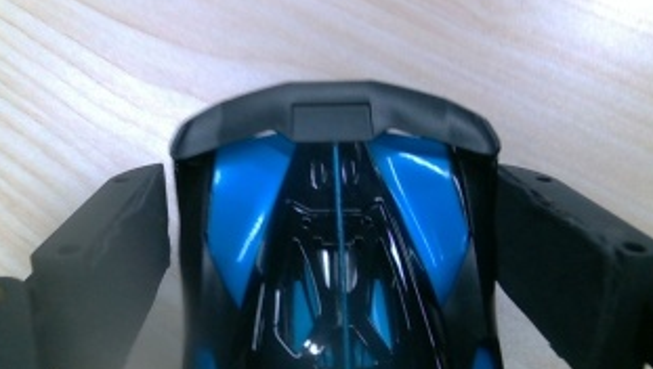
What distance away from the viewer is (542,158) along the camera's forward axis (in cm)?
13.4

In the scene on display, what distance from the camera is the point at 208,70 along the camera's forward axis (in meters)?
0.138

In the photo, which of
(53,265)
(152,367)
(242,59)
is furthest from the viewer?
(242,59)

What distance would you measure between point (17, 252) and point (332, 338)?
0.093 metres

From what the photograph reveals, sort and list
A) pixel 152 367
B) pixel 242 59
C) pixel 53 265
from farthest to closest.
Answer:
pixel 242 59
pixel 152 367
pixel 53 265

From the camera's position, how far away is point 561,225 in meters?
0.076

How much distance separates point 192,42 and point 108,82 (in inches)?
1.14

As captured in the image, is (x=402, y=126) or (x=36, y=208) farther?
(x=36, y=208)

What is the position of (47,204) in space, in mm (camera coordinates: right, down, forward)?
(-78, 6, 120)

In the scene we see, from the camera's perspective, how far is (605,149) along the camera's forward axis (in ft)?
0.448

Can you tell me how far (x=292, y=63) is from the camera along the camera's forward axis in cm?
14.0

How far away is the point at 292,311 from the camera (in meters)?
0.076

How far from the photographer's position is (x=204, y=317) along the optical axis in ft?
0.246

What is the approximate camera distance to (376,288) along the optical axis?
7.7cm

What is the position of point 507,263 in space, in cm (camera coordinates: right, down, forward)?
(3.3, 1.5, 8.9)

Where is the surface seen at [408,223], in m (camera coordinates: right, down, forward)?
(0.013, 0.006, 0.078)

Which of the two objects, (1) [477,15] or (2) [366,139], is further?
(1) [477,15]

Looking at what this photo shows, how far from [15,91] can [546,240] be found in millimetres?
147

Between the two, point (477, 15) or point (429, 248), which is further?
point (477, 15)

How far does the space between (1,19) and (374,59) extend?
0.123m

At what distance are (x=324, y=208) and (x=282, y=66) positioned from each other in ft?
0.247

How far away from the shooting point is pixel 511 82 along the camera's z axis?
0.466 feet

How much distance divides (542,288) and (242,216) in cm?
5.2
